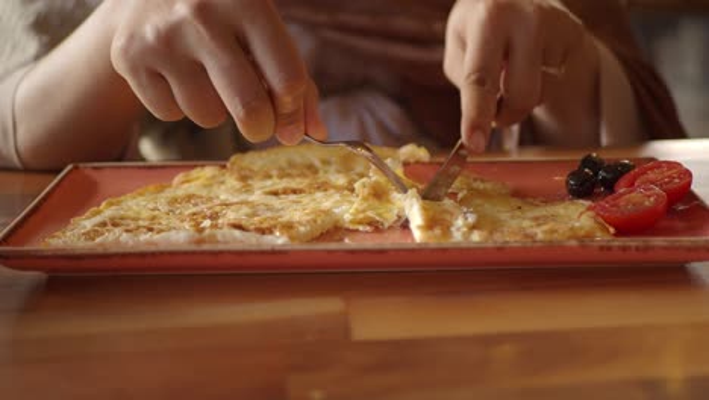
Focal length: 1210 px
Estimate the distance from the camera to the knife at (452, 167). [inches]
roughly 20.3 inches

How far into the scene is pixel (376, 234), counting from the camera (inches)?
roughly 18.8 inches

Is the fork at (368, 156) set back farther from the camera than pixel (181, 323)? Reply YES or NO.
YES

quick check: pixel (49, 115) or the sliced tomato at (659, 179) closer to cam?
the sliced tomato at (659, 179)

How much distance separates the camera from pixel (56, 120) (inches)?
roughly 24.4 inches

